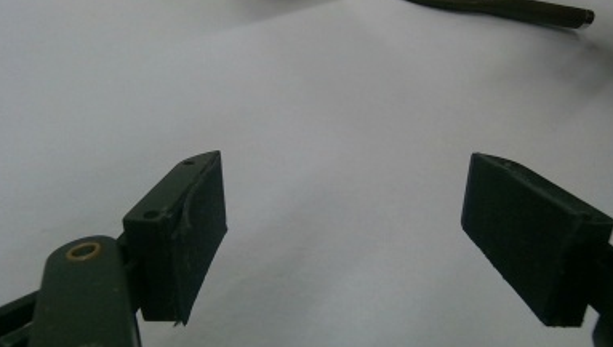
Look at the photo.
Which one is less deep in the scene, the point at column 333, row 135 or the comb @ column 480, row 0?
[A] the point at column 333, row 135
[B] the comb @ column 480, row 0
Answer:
A
